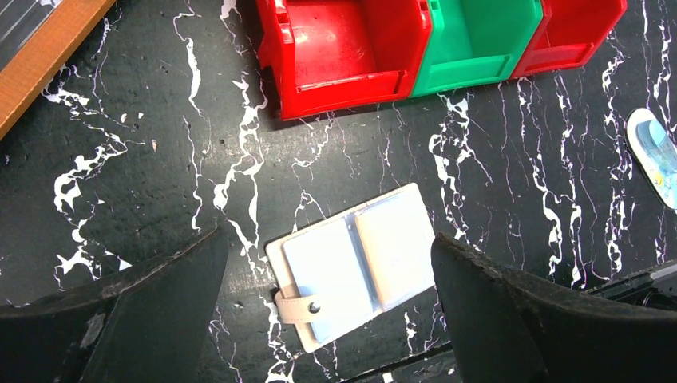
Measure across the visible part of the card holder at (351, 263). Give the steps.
Real size ~ 10.1 cm
Edge pixels: (333, 217), (375, 316)
Apparent size = sqrt((375 - 333)**2 + (316 - 217)**2) = 108 px
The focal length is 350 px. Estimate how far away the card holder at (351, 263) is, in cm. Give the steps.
Distance from the camera = focal length * real size / apparent size = 350 * 10.1 / 108 = 32.7 cm
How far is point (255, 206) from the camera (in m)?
0.292
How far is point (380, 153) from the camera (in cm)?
33.3
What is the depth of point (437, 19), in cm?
26.2
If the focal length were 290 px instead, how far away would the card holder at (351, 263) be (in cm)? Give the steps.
Distance from the camera = focal length * real size / apparent size = 290 * 10.1 / 108 = 27.1 cm
